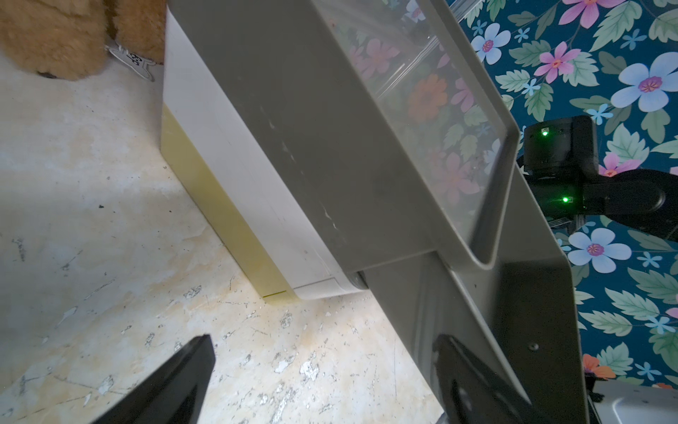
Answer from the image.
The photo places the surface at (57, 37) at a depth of 18.2 cm.
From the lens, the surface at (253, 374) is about 22.7 cm away.
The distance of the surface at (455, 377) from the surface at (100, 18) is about 32.6 cm.
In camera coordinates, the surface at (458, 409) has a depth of 8.2 cm.
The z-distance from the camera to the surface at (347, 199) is 11.2 cm.
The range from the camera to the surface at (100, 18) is 19.2 cm.
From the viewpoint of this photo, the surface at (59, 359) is 16.4 cm away.
